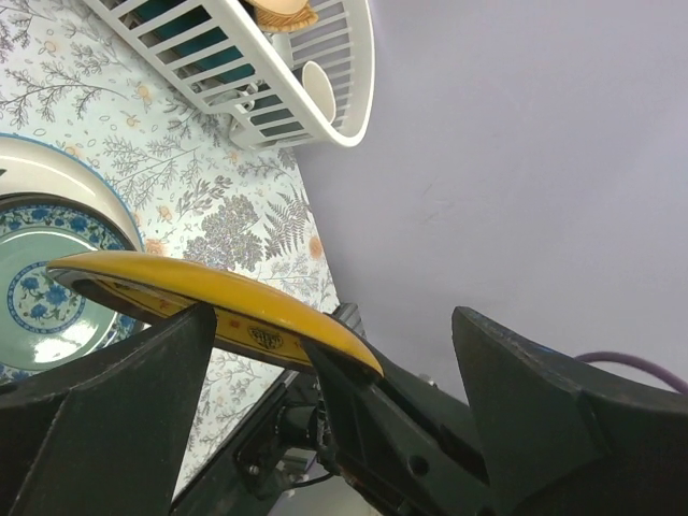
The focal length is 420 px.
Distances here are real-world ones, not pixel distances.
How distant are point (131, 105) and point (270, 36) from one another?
11.19 inches

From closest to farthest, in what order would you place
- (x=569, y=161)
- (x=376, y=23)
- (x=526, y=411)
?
(x=526, y=411)
(x=569, y=161)
(x=376, y=23)

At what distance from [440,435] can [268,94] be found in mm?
384

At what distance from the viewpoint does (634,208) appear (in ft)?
1.817

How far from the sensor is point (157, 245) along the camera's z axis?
1.486 ft

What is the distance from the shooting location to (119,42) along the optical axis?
43.3 cm

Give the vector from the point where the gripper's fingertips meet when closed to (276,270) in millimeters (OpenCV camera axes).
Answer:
(-86, -6, 482)

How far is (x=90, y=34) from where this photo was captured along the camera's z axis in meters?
0.406

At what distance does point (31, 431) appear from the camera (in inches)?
2.39

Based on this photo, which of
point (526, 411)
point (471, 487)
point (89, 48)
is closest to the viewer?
point (526, 411)

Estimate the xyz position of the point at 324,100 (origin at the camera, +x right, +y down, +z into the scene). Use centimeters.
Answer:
(-1.5, -21.8, 56.8)

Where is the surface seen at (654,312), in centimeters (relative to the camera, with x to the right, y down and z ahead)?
(45.0, 7.1, 58.9)

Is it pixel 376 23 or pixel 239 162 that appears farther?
pixel 376 23

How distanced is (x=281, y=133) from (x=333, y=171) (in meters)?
0.228

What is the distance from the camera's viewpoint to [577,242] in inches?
23.73

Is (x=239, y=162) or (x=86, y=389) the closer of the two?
(x=86, y=389)

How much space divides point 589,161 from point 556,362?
574 mm

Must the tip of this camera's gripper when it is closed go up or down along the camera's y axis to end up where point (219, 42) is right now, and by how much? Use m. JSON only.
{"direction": "up", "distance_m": 0.227}

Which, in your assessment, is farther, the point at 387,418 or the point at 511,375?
the point at 387,418

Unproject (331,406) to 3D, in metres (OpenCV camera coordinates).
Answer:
(-0.002, 0.078, 0.227)

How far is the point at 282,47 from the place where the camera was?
649 mm

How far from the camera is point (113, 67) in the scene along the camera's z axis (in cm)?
42.4

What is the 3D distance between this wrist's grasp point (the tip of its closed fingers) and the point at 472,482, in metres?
0.103

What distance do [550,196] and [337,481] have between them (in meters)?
0.567

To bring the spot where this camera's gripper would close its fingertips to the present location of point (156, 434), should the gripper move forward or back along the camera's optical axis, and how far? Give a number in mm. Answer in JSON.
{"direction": "back", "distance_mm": 46}

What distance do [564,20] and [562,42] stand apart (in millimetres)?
24

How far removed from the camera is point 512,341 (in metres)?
0.105
